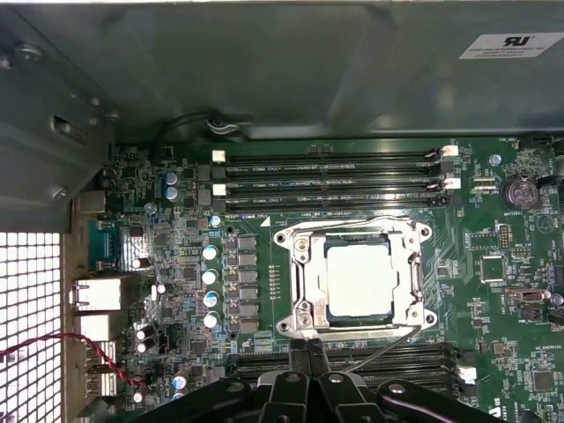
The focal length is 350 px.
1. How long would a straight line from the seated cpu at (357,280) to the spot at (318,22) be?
15.0 cm
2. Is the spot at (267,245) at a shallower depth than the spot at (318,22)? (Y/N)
N
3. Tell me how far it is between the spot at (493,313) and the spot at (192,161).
22.0 cm
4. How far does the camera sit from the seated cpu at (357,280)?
21.6 cm
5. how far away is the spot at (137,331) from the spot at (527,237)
25.7 cm
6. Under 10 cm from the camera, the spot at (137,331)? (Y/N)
N
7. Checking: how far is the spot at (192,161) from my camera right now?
22.4 cm
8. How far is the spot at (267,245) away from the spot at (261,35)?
13.1 cm
